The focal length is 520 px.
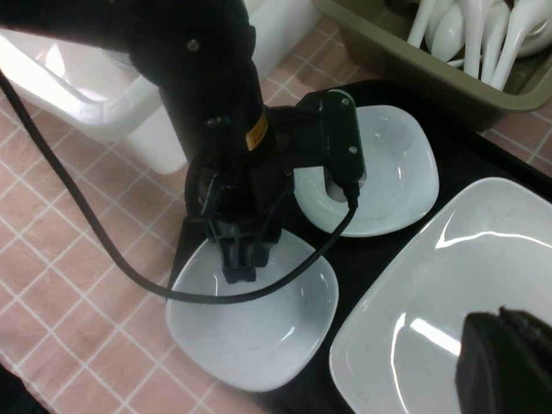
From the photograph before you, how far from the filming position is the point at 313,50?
0.553m

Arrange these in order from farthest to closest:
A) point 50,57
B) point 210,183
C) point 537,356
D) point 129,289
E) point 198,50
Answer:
point 50,57 > point 129,289 > point 210,183 > point 198,50 > point 537,356

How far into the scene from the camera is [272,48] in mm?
512

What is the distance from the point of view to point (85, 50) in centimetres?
59.0

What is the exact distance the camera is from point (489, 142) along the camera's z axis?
477 millimetres

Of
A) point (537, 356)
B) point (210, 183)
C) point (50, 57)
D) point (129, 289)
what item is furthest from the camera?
point (50, 57)

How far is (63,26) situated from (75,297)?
0.299m

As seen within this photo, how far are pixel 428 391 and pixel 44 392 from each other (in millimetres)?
315

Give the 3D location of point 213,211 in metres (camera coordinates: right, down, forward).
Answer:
(-0.042, 0.003, 0.354)

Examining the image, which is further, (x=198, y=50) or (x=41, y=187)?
(x=41, y=187)

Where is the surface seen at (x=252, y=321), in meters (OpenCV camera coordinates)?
(-0.020, 0.097, 0.442)

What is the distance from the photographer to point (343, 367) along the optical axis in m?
0.410

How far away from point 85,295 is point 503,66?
0.442 m

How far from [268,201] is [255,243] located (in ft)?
0.118

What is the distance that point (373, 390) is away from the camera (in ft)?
1.326

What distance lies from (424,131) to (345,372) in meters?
0.240

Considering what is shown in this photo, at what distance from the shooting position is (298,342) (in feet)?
1.388

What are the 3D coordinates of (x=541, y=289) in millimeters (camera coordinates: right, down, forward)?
(218, 68, 417)

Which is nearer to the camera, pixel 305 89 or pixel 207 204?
pixel 207 204

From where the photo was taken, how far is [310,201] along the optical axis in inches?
18.46

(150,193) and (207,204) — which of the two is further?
(150,193)

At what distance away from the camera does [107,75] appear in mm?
573

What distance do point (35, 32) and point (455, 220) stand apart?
346 mm
